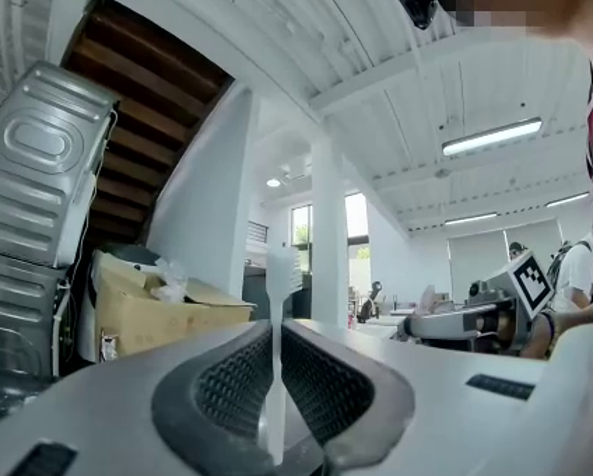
* **real distance the surface at column 389, row 186 to the surface at column 375, row 307:** 1888mm
* **camera depth of the surface at column 139, row 273:** 957mm
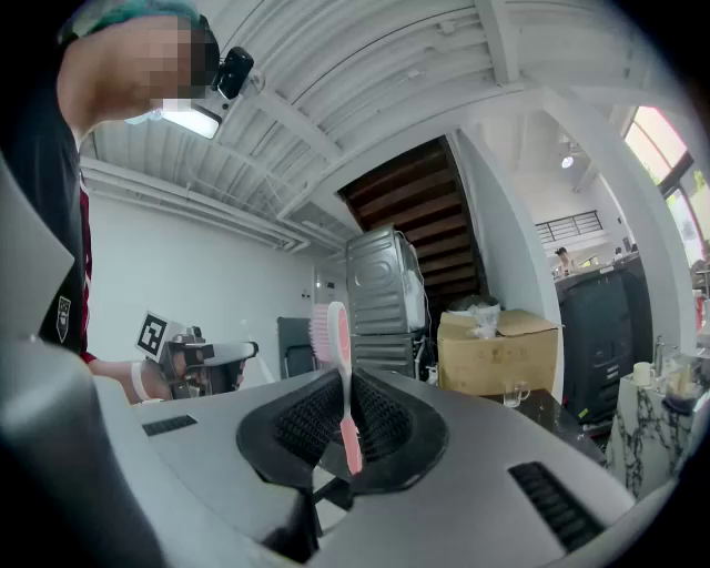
* **real distance the surface at column 452, row 150 to the surface at column 251, row 175:** 2247mm
* **camera depth of the surface at column 459, row 154:** 1353mm
